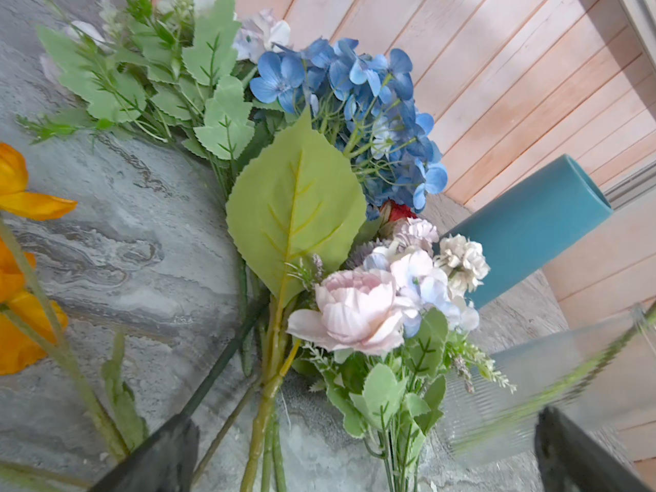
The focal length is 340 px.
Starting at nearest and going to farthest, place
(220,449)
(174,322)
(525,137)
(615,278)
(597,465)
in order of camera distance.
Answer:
1. (597,465)
2. (220,449)
3. (174,322)
4. (525,137)
5. (615,278)

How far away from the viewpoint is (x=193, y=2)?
0.744 ft

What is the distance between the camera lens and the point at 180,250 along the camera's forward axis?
282 mm

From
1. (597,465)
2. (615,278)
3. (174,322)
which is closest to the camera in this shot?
(597,465)

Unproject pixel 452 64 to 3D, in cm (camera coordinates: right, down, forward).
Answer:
(19.4, -26.2, 50.6)

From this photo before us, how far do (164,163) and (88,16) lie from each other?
171mm

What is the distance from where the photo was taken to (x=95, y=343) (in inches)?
8.76

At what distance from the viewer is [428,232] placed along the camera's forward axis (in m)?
0.282

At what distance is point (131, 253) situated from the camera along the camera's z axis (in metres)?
0.259

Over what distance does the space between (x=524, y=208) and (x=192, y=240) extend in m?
0.311

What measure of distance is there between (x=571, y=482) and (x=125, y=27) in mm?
323

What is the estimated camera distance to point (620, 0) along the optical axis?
0.405 m

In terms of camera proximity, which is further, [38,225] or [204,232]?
[204,232]

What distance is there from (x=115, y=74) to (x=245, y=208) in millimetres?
127

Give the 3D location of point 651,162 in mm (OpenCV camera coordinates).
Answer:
(696, -167, 665)

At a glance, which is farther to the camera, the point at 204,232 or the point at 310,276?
the point at 204,232

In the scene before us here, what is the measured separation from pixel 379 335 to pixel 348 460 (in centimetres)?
13.8

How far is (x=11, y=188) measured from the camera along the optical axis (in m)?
0.170

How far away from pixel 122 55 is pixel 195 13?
56mm

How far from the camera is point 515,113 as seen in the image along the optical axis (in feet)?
1.882

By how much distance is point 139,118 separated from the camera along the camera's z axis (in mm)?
273

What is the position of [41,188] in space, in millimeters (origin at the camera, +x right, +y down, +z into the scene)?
(-187, -36, 248)
